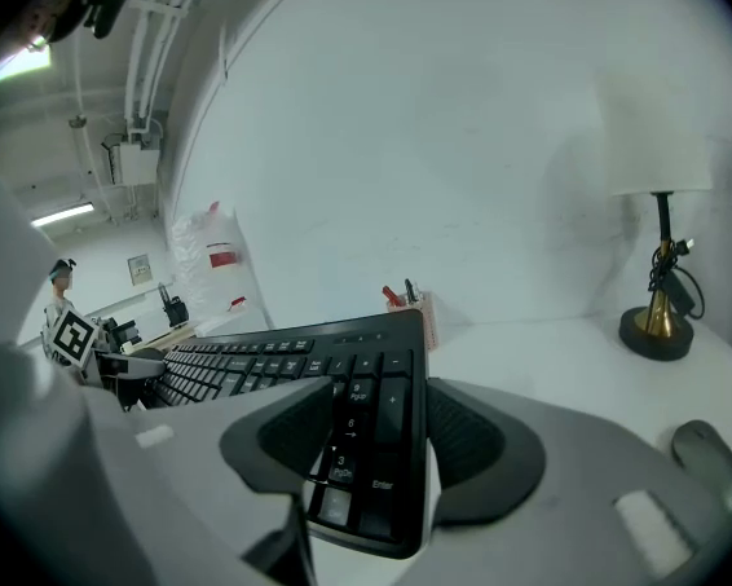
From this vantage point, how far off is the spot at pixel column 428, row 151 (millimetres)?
Approximately 323 mm.
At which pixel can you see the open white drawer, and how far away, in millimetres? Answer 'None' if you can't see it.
None
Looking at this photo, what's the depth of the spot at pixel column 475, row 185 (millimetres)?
Somewhere near 303 mm.
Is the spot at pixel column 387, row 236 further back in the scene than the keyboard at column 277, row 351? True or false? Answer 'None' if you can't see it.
true
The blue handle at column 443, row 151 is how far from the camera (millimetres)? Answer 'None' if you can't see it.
None
